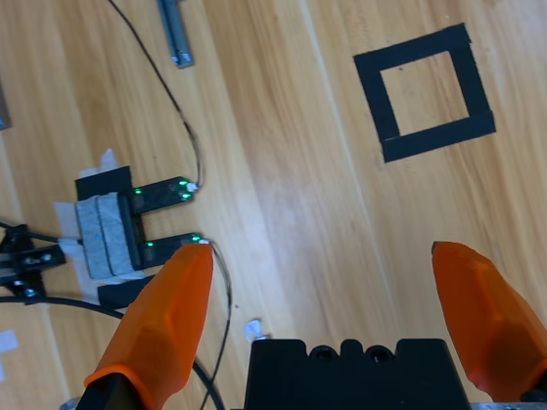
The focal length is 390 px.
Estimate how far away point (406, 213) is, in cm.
34.4
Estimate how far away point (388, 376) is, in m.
0.074
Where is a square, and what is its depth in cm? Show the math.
Location: (452, 39)
Endpoints: (370, 110), (479, 77)
Size in the image = sqrt((479 - 370)**2 + (110 - 77)**2) = 114 px
Physical size ~ 10.1 cm
Distance from the camera = focal length * physical size / size in the image = 390 * 10.1 / 114 = 34.6 cm
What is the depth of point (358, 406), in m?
0.069
